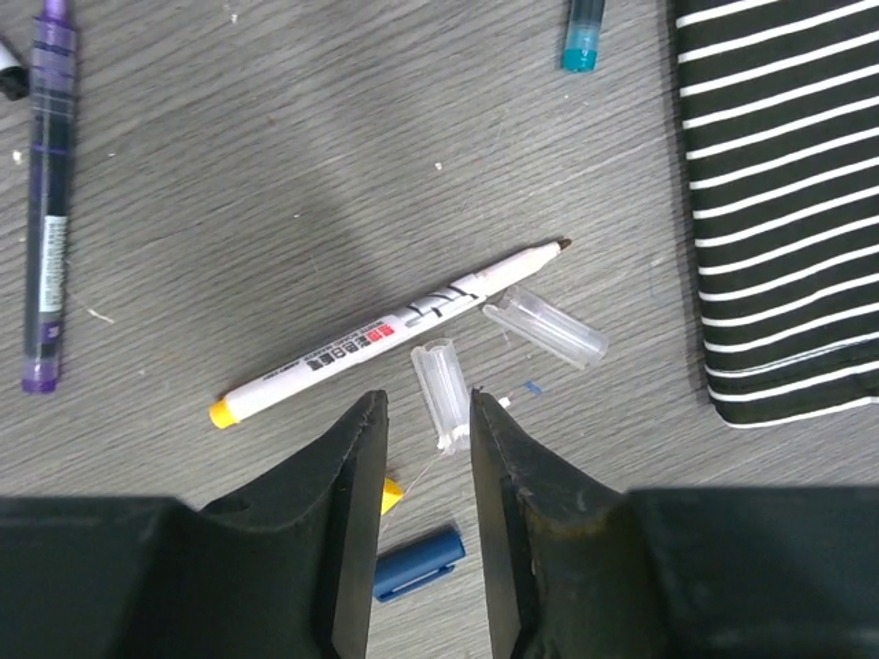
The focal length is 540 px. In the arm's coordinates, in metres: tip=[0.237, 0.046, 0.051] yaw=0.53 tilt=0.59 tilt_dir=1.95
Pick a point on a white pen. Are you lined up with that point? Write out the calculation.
White pen: pixel (464, 294)
Going straight down, the gripper lands at: (415, 354)
Error right in the image ≈ 0.017 m
Error up in the image ≈ 0.023 m
Image right, in the arm's axes = (cos(yaw), sin(yaw)) = (cos(0.53), sin(0.53)) = (0.863, 0.506)
Image up, in the arm's axes = (-sin(yaw), cos(yaw)) = (-0.506, 0.863)
Move = error right · image right + error up · image up = 0.017 · (0.863, 0.506) + 0.023 · (-0.506, 0.863) = (0.003, 0.028) m
Goal = tip + move = (0.237, 0.046) + (0.003, 0.028) = (0.240, 0.074) m
Distance to move = √(0.003² + 0.028²) = 0.028 m
Lined up (within 0.02 m)? 0.028 ≥ 0.02, so no
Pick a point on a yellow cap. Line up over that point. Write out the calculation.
Yellow cap: pixel (221, 415)
Going straight down, the gripper lands at: (415, 354)
Error right in the image ≈ -0.065 m
Error up in the image ≈ -0.015 m
Image right, in the arm's axes = (cos(yaw), sin(yaw)) = (cos(0.53), sin(0.53)) = (0.863, 0.506)
Image up, in the arm's axes = (-sin(yaw), cos(yaw)) = (-0.506, 0.863)
Move = error right · image right + error up · image up = -0.065 · (0.863, 0.506) + (-0.015) · (-0.506, 0.863) = (-0.049, -0.046) m
Goal = tip + move = (0.237, 0.046) + (-0.049, -0.046) = (0.188, 0.000) m
Distance to move = √((-0.049)² + (-0.046)²) = 0.067 m
Lined up before moving (within 0.02 m)? 0.067 ≥ 0.02, so no
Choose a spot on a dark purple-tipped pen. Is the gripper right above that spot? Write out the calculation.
Dark purple-tipped pen: pixel (52, 72)
Going straight down, the gripper lands at: (415, 354)
Error right in the image ≈ -0.098 m
Error up in the image ≈ 0.088 m
Image right, in the arm's axes = (cos(yaw), sin(yaw)) = (cos(0.53), sin(0.53)) = (0.863, 0.506)
Image up, in the arm's axes = (-sin(yaw), cos(yaw)) = (-0.506, 0.863)
Move = error right · image right + error up · image up = -0.098 · (0.863, 0.506) + 0.088 · (-0.506, 0.863) = (-0.129, 0.026) m
Goal = tip + move = (0.237, 0.046) + (-0.129, 0.026) = (0.108, 0.072) m
Distance to move = √((-0.129)² + 0.026²) = 0.132 m
Lined up (within 0.02 m)? 0.132 ≥ 0.02, so no
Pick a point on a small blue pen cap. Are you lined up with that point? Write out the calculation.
Small blue pen cap: pixel (581, 44)
Going straight down, the gripper lands at: (415, 354)
Error right in the image ≈ 0.050 m
Error up in the image ≈ 0.097 m
Image right, in the arm's axes = (cos(yaw), sin(yaw)) = (cos(0.53), sin(0.53)) = (0.863, 0.506)
Image up, in the arm's axes = (-sin(yaw), cos(yaw)) = (-0.506, 0.863)
Move = error right · image right + error up · image up = 0.050 · (0.863, 0.506) + 0.097 · (-0.506, 0.863) = (-0.006, 0.109) m
Goal = tip + move = (0.237, 0.046) + (-0.006, 0.109) = (0.231, 0.155) m
Distance to move = √((-0.006)² + 0.109²) = 0.109 m
Lined up (within 0.02 m)? 0.109 ≥ 0.02, so no
